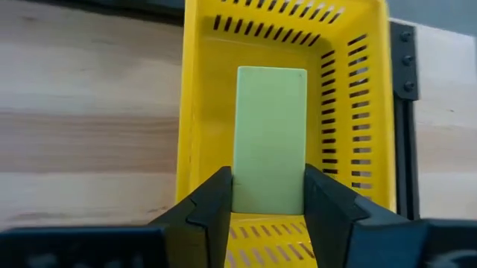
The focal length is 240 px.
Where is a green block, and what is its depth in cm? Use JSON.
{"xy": [270, 109], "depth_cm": 10.2}
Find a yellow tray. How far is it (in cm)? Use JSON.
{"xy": [325, 37], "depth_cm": 16.9}
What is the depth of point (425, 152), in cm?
21.7
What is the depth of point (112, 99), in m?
0.148
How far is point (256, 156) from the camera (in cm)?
10.0
